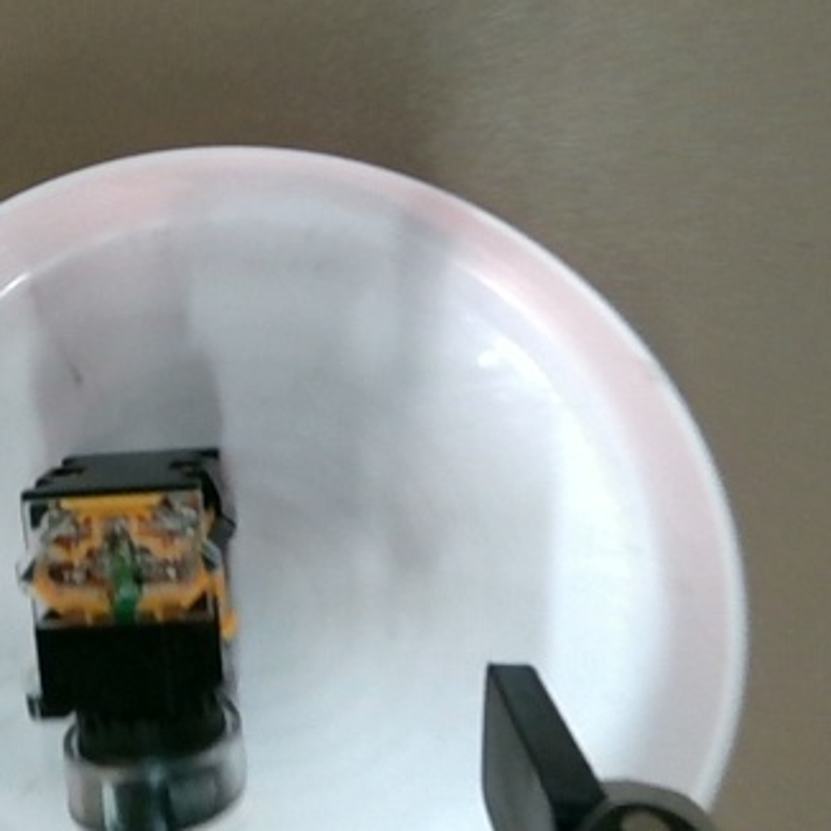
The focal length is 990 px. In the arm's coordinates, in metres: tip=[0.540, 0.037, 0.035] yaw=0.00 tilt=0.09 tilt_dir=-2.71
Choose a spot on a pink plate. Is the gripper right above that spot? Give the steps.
Pink plate: pixel (467, 477)
Where the gripper would land: (213, 651)
Gap right in the image ≈ 0.048 m
Gap up in the image ≈ 0.025 m
Image right, in the arm's axes = (cos(yaw), sin(yaw)) = (cos(0.00), sin(0.00)) = (1.000, 0.000)
Image up, in the arm's axes = (-sin(yaw), cos(yaw)) = (0.000, 1.000)
Move = gap right * image right + gap up * image up = 0.048 * (1.000, 0.000) + 0.025 * (0.000, 1.000) = (0.048, 0.025) m
New position = tip + move = (0.540, 0.037) + (0.048, 0.025) = (0.588, 0.062) m
Distance to move = sqrt(0.048^2 + 0.025^2) = 0.054 m
Lined up (within 0.02 m)? 0.054 >= 0.02, so no
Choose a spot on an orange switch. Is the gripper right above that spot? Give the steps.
Orange switch: pixel (126, 592)
Where the gripper would land: (213, 651)
Gap right in the image ≈ -0.015 m
Gap up in the image ≈ 0.012 m
Image right, in the arm's axes = (cos(yaw), sin(yaw)) = (cos(0.00), sin(0.00)) = (1.000, 0.000)
Image up, in the arm's axes = (-sin(yaw), cos(yaw)) = (0.000, 1.000)
Move = gap right * image right + gap up * image up = -0.015 * (1.000, 0.000) + 0.012 * (0.000, 1.000) = (-0.015, 0.012) m
New position = tip + move = (0.540, 0.037) + (-0.015, 0.012) = (0.525, 0.049) m
Distance to move = sqrt((-0.015)^2 + 0.012^2) = 0.019 m
Lined up (within 0.02 m)? 0.019 < 0.02, so yes
